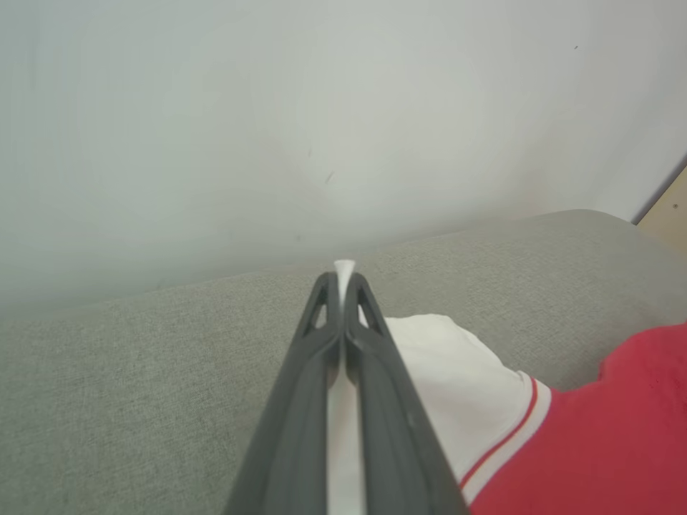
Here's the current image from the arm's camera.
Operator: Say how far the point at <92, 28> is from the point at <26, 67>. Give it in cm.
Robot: 5.4 cm
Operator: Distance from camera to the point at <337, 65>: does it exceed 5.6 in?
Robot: yes
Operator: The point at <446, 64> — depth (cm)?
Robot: 41.8 cm
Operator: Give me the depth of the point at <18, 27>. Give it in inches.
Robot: 8.4 in
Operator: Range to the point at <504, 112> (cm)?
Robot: 52.0 cm
